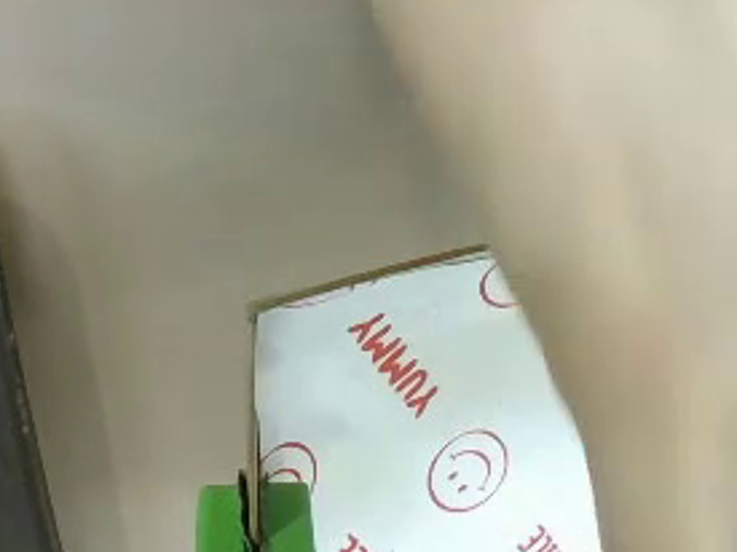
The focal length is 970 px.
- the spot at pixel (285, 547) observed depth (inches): 5.0
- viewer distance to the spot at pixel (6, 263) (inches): 13.5
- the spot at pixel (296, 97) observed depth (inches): 13.1
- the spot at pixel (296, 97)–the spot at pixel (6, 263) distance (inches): 4.9
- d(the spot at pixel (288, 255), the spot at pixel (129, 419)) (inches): 3.5
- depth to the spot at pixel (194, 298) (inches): 13.7
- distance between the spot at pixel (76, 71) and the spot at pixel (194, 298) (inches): 3.6
